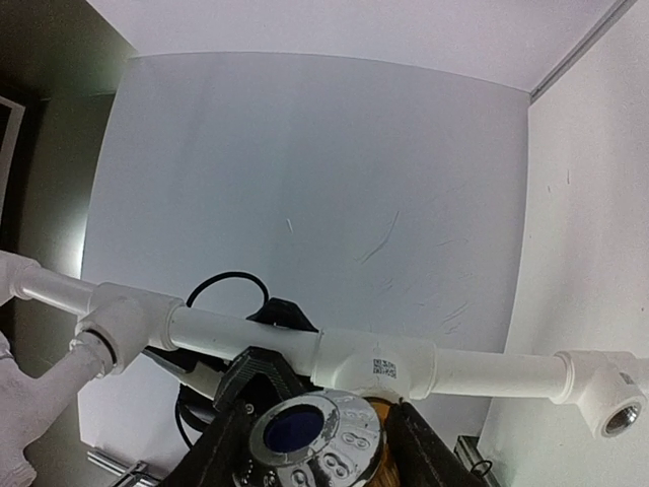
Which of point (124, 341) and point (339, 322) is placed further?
point (339, 322)

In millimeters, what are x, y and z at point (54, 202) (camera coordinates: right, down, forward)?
(-905, -144, 964)

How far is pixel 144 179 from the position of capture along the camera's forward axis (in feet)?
2.327

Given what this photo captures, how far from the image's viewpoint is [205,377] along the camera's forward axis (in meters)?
0.233

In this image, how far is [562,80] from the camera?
0.443 meters

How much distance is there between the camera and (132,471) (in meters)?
0.600

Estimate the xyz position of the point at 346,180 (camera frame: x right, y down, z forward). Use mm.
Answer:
(55, -122, 655)

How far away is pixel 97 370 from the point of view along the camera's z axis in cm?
15.4

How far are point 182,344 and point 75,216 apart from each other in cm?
104.7

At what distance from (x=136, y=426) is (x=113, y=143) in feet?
2.219

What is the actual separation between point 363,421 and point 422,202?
59.8 cm

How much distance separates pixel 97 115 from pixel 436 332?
1.178m

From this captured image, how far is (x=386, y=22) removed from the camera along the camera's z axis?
1.751 ft

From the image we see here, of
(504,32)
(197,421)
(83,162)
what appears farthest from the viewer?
(83,162)

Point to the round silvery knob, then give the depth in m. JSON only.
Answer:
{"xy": [316, 431], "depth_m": 0.076}

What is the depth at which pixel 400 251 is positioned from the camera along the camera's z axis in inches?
25.10

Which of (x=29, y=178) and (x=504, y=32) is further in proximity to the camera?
(x=29, y=178)

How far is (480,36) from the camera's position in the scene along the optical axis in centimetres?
49.8
